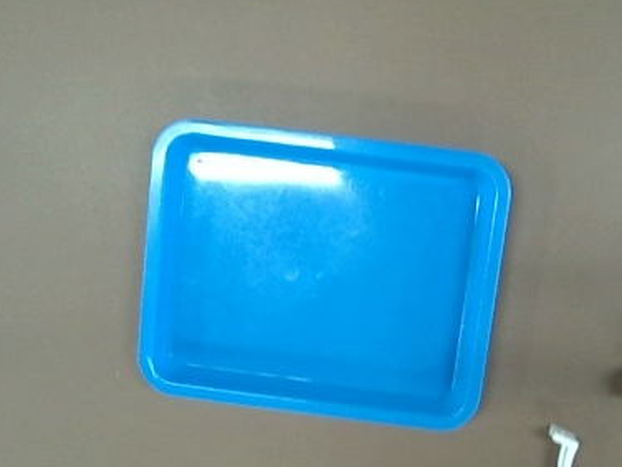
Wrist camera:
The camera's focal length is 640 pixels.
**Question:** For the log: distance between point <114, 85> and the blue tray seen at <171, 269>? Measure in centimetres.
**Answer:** Roughly 18.4 cm

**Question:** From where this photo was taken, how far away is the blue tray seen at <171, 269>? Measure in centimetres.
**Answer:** Roughly 64.0 cm

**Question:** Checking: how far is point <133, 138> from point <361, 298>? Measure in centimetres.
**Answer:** Roughly 27.1 cm

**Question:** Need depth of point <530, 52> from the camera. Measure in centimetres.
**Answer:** Roughly 59.8 cm

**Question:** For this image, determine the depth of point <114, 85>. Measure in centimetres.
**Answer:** Roughly 64.8 cm

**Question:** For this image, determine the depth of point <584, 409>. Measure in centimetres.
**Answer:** Roughly 60.7 cm

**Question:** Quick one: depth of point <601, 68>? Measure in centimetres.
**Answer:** Roughly 59.1 cm

